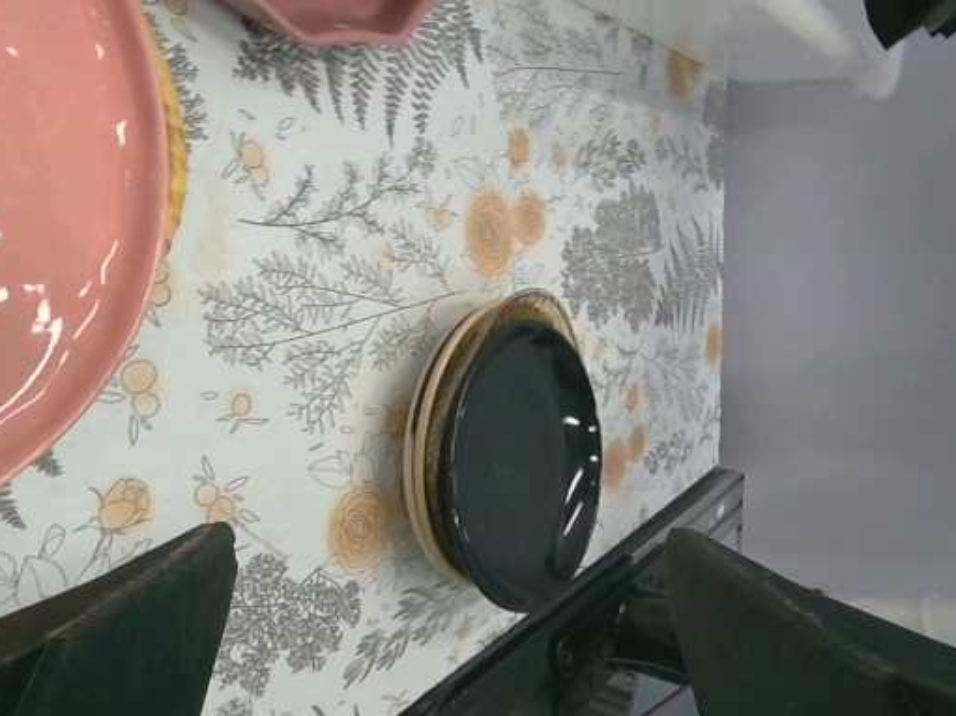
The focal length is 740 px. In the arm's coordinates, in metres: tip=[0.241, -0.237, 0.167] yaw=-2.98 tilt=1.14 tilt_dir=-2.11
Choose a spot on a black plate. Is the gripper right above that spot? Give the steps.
Black plate: at (521, 440)
Where the gripper would land: (80, 480)
Offset right in the image ~ 0.217 m
Offset up in the image ~ 0.001 m
Image right, in the arm's axes = (cos(yaw), sin(yaw)) = (cos(-2.98), sin(-2.98)) = (-0.987, -0.161)
Image up, in the arm's axes = (-sin(yaw), cos(yaw)) = (0.161, -0.987)
Move = offset right * image right + offset up * image up = 0.217 * (-0.987, -0.161) + 0.001 * (0.161, -0.987) = (-0.214, -0.036) m
Goal = tip + move = (0.241, -0.237) + (-0.214, -0.036) = (0.027, -0.273) m
Distance to move = sqrt((-0.214)**2 + (-0.036)**2) = 0.217 m
Lined up (within 0.02 m)? 0.217 >= 0.02, so no
